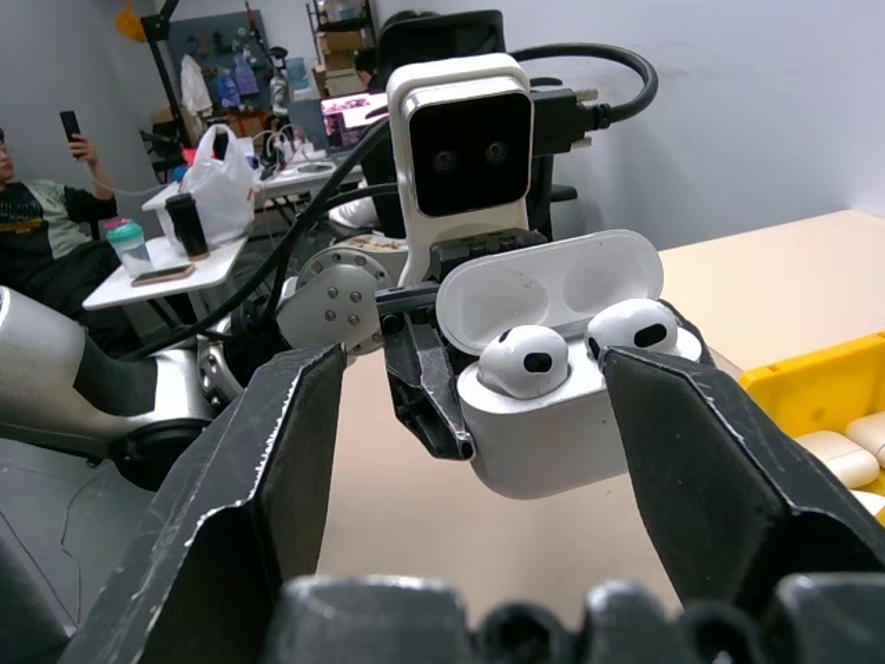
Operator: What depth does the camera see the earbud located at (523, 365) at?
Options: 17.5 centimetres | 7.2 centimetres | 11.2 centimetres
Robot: 11.2 centimetres
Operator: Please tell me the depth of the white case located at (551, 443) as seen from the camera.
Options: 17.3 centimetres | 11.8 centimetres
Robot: 11.8 centimetres
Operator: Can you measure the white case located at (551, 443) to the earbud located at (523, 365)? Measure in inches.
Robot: 0.8 inches
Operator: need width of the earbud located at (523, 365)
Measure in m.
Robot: 0.019 metres
